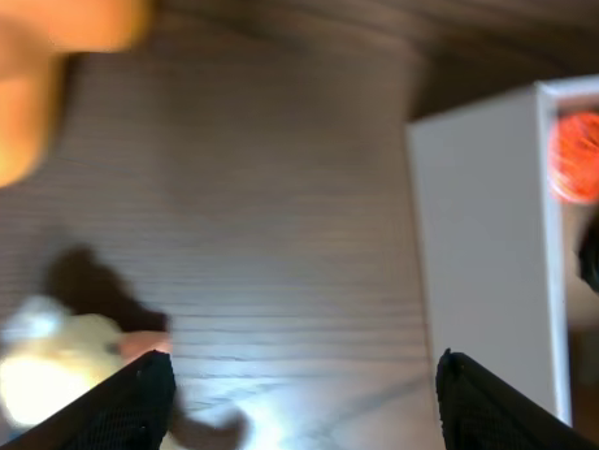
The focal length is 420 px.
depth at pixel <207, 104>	216mm
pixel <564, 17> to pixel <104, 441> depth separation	193mm
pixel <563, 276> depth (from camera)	275mm
